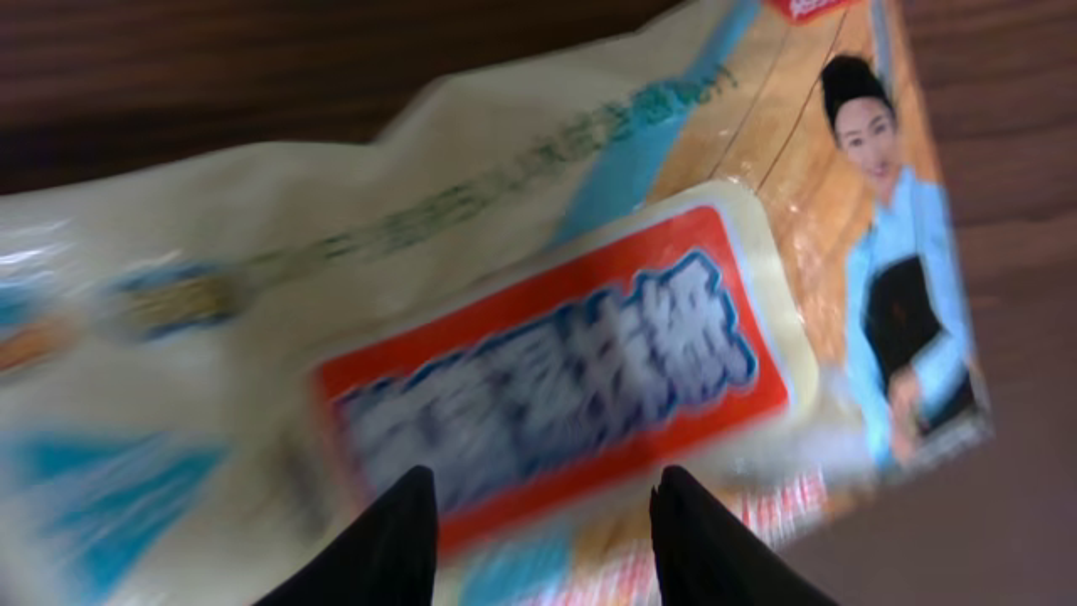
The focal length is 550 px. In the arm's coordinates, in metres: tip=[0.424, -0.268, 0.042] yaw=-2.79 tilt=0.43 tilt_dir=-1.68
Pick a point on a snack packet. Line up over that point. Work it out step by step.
Snack packet: pixel (556, 337)
Where the gripper would land: (528, 480)
Error right in the picture: about 0.006 m
Error up in the picture: about 0.027 m
Picture right, in the arm's axes = (cos(yaw), sin(yaw)) = (cos(-2.79), sin(-2.79)) = (-0.939, -0.344)
Picture up, in the arm's axes = (-sin(yaw), cos(yaw)) = (0.344, -0.939)
Move = error right * picture right + error up * picture up = 0.006 * (-0.939, -0.344) + 0.027 * (0.344, -0.939) = (0.004, -0.027) m
Goal = tip + move = (0.424, -0.268) + (0.004, -0.027) = (0.428, -0.295) m
Distance to move = sqrt(0.004^2 + (-0.027)^2) = 0.027 m
Lined up to begin with (within 0.02 m)? 0.027 >= 0.02, so no
